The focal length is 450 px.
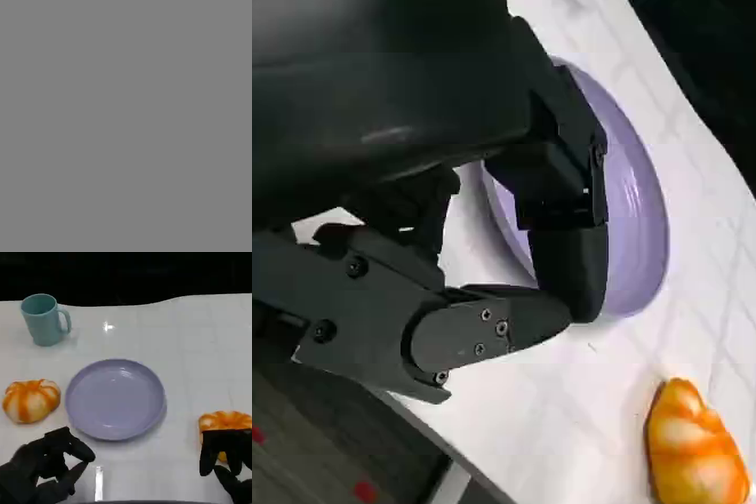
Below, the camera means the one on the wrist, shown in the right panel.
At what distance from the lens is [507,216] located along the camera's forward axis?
27.4cm

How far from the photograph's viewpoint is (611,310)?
315 mm

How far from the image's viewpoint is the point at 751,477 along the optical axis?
0.421 metres

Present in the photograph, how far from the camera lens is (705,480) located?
293mm
